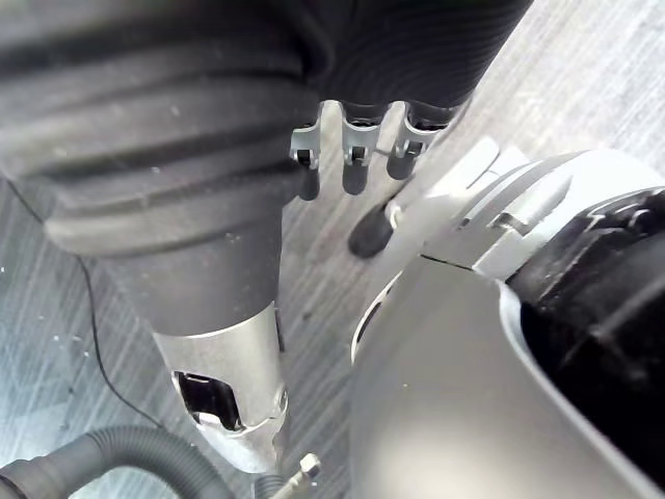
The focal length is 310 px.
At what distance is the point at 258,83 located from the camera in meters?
0.042

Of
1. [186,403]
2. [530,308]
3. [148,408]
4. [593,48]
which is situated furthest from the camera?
[148,408]

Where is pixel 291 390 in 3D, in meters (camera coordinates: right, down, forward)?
(-0.075, 0.290, 0.705)

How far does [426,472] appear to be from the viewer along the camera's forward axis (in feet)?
0.227

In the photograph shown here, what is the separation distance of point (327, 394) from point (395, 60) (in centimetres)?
70.6

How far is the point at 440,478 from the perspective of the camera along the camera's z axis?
66 mm

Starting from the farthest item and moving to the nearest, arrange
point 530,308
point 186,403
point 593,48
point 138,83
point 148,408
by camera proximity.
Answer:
point 148,408 → point 593,48 → point 530,308 → point 186,403 → point 138,83

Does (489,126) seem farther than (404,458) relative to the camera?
Yes

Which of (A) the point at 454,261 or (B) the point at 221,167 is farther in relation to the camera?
(A) the point at 454,261

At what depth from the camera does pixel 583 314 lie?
0.270 ft

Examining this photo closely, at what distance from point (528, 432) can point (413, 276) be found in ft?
0.273

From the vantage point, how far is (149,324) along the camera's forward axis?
0.185 ft

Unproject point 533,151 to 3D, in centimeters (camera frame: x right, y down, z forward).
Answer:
(35.1, -18.5, 52.8)

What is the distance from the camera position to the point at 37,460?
0.290m

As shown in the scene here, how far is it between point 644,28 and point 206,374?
30.17 inches

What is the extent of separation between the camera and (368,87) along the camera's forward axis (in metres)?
0.079

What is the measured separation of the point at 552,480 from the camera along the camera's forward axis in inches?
2.03

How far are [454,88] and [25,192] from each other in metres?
1.057

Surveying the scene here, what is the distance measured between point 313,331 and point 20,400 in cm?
95.3

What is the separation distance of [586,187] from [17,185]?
1108 mm

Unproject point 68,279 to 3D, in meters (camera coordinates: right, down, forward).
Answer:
(-0.652, 0.045, 0.794)

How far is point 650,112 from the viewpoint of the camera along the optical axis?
1.593ft

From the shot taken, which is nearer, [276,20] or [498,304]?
[276,20]
